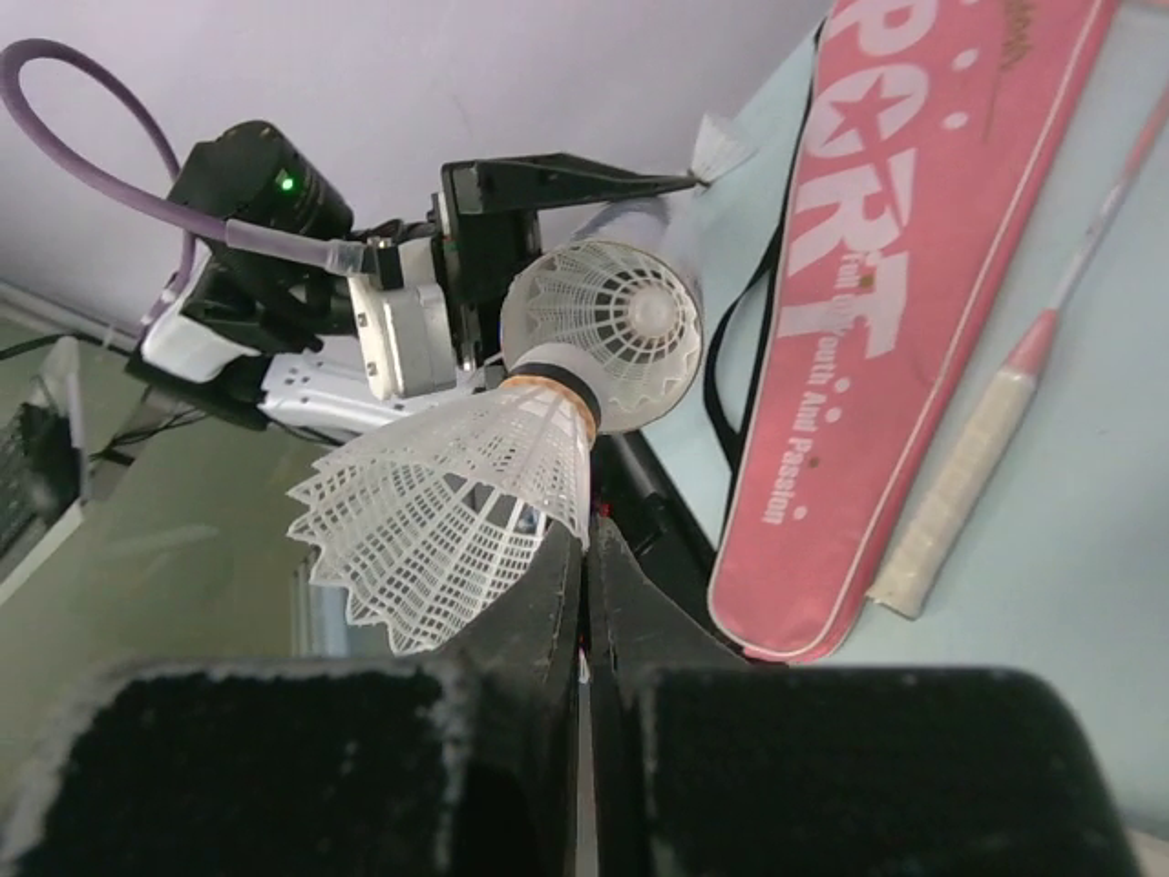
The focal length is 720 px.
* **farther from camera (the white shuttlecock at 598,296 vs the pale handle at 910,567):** the pale handle
